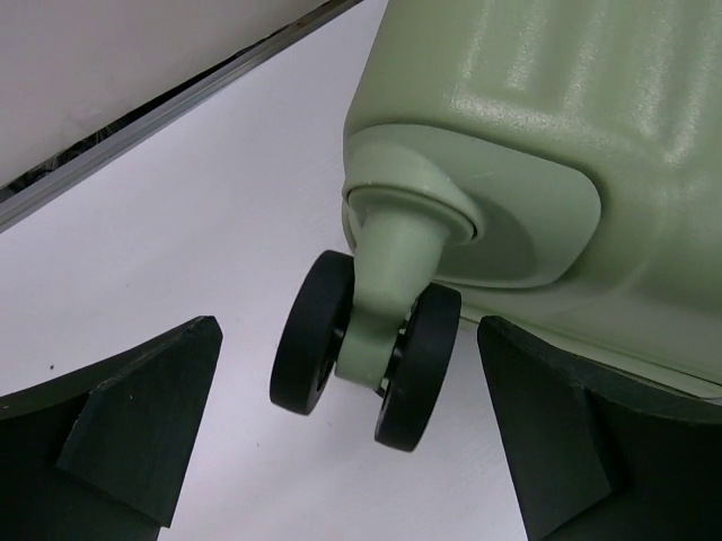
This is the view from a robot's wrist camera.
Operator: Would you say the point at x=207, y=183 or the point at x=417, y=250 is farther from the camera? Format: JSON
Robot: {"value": "point at x=207, y=183"}
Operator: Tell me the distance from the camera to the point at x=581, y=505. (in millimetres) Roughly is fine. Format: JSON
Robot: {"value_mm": 82}
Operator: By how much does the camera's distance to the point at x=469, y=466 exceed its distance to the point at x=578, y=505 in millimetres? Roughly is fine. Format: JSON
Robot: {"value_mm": 238}
